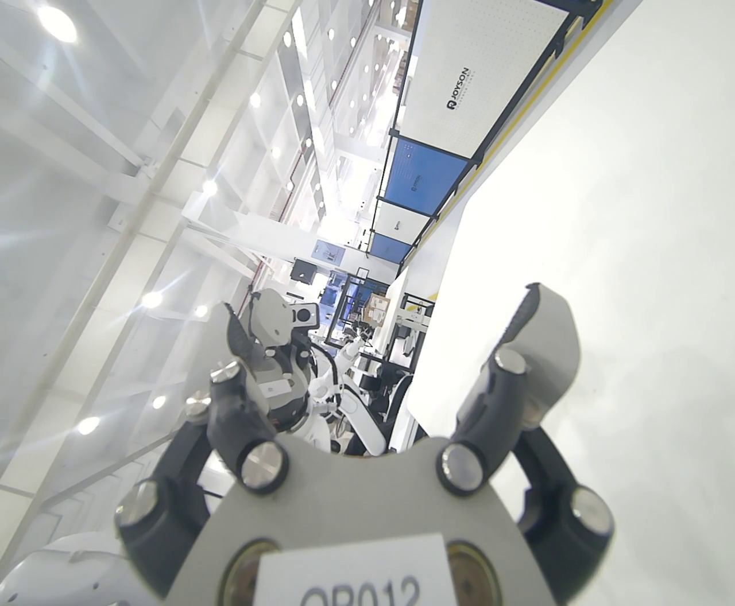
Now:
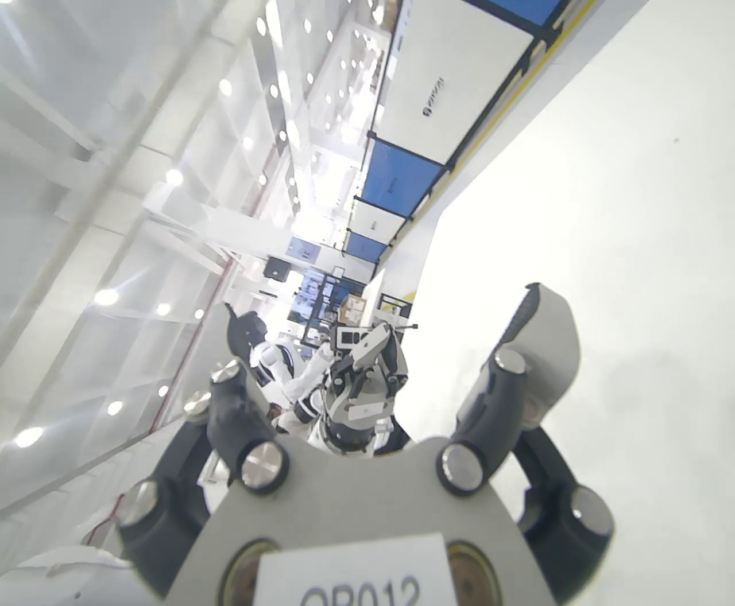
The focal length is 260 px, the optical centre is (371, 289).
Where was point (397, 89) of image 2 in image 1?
[419, 86]
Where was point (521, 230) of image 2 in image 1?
[559, 201]
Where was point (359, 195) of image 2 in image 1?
[382, 196]
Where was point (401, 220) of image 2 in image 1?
[425, 219]
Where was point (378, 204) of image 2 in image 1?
[402, 204]
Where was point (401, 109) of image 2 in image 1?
[424, 105]
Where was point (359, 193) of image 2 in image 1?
[382, 193]
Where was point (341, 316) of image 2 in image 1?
[364, 316]
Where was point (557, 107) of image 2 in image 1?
[600, 57]
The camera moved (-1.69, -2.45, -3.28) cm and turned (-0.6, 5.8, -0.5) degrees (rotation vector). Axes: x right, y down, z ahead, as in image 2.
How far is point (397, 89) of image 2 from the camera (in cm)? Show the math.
Match in image 1: (419, 86)
Lens distortion: small
Corrected for the turn = (419, 86) rotated by (0.6, -5.8, 0.5) degrees = (394, 85)
Shift in y = 85 - 89 = -4 px, too small to triangulate
Depth by eye ≈ 240.6 cm
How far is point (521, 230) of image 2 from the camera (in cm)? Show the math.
Match in image 1: (559, 201)
Lens distortion: small
Corrected for the turn = (559, 201) rotated by (0.6, -5.8, 0.5) degrees = (523, 205)
Shift in y = 205 - 230 = -25 px
Pixels from centre = 205 - 289 = -84 px
Depth = (focal length * move down - pixels from centre * move ahead) / shift = (260 * (-2.45) - (-84) * (-3.28)) / (-25) = (-637 - 275.52) / (-25) = -912.52 / (-25) = 36.5 cm
